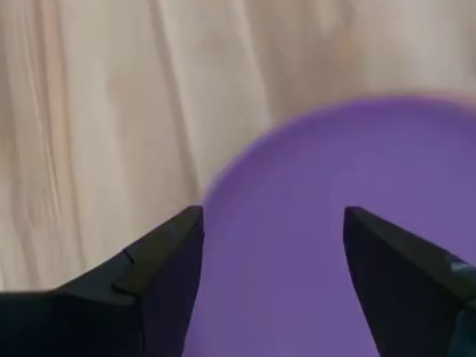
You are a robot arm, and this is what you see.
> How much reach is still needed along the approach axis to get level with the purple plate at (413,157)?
8.9 cm
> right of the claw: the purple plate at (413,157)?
yes
